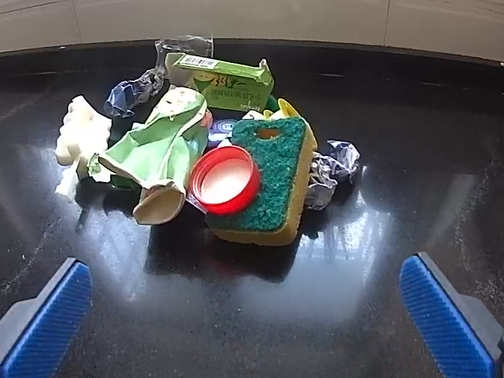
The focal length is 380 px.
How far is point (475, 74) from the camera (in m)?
0.45
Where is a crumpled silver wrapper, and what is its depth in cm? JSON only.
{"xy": [333, 168], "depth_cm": 31.9}
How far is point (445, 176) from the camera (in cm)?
33.3
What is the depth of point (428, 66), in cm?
45.9
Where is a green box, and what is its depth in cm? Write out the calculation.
Location: (226, 81)
Opposite edges: (217, 109), (222, 60)
Size in the image = sqrt((222 - 217)^2 + (109 - 60)^2) = 49 px
Physical size ≈ 5.6 cm
Depth = focal length * physical size / size in the image = 380 * 5.6 / 49 = 43.4 cm
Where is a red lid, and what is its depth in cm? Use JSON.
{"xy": [226, 178], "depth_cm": 27.7}
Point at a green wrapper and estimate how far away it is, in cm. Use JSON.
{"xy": [162, 152], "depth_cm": 29.7}
